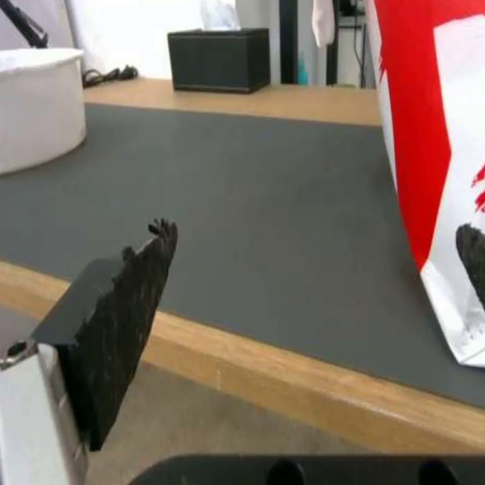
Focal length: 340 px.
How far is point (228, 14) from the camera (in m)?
0.745
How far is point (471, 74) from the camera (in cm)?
15.8
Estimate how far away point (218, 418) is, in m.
1.199
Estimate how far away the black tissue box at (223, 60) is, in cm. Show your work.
Actual size ≈ 22.8 cm
Opposite edges: (171, 62), (269, 60)
Apparent size = √((269 - 171)² + (62 - 60)²) = 98 px
Distance from the camera = focal length × actual size / apparent size = 340 × 22.8 / 98 = 79.1 cm
